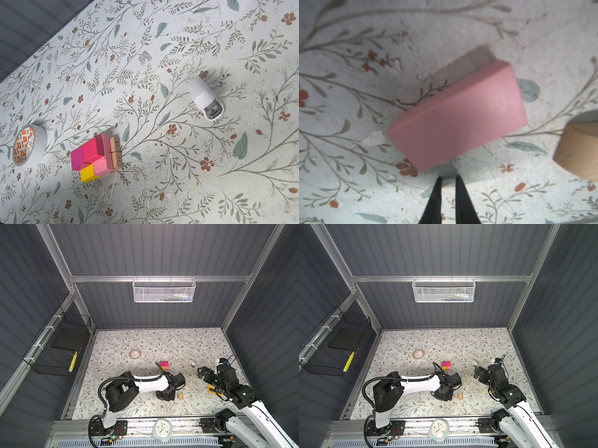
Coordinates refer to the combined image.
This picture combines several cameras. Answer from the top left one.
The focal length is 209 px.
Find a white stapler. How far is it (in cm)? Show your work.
Pixel: (205, 98)
Opposite edges: (196, 106), (213, 92)
Apparent span = √((213 − 196)² + (106 − 92)²) = 22 px
Actual span ≈ 2.6 cm
Depth = focal length × actual span ÷ apparent span = 209 × 2.6 ÷ 22 = 24.7 cm
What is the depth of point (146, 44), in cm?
38.7
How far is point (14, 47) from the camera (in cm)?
62.3
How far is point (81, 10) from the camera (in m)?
0.544
